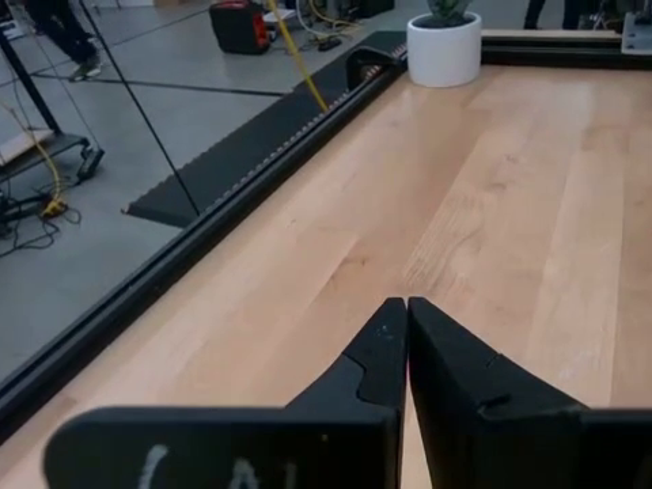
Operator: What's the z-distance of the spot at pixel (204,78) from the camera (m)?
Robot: It's about 3.665 m away.
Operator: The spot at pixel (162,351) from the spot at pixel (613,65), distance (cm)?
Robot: Roughly 61.2 cm in a straight line.
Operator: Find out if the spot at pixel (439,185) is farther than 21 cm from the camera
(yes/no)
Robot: Yes.
